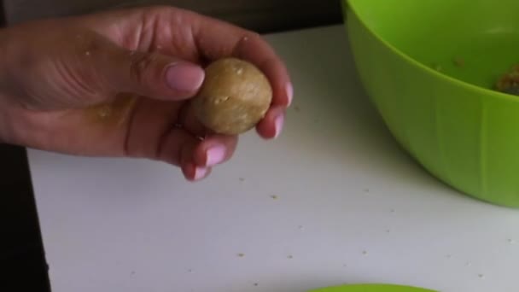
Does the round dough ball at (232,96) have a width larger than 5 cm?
no
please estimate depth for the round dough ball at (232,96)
17.7 in
